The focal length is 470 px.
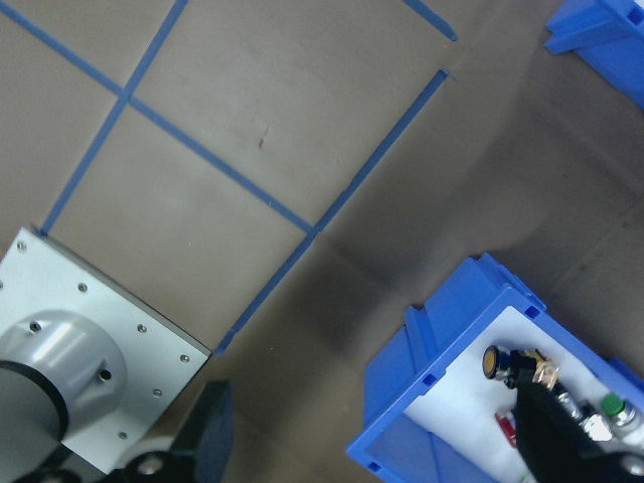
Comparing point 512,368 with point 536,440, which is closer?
point 536,440

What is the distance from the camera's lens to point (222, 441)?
0.433ft

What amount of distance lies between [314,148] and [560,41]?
0.244 metres

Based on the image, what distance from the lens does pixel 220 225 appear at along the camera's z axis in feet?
1.664

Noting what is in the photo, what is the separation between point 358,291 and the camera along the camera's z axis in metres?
0.516

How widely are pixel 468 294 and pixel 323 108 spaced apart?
0.754 feet

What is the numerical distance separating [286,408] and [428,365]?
245 mm

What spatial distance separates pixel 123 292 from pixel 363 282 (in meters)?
0.276

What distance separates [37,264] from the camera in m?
0.528

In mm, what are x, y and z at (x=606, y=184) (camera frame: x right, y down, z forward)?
(280, -57, 465)

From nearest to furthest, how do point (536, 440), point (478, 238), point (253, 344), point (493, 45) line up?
point (536, 440)
point (493, 45)
point (478, 238)
point (253, 344)

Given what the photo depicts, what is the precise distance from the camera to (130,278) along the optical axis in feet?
1.744

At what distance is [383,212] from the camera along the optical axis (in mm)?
490

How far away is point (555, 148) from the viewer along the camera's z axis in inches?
18.12

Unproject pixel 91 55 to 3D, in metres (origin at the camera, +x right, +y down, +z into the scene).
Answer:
(-0.237, -0.188, 0.469)

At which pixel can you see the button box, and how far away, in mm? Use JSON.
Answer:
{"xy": [472, 403], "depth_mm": 509}

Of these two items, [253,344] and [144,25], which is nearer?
[144,25]

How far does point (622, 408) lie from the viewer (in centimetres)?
46.9
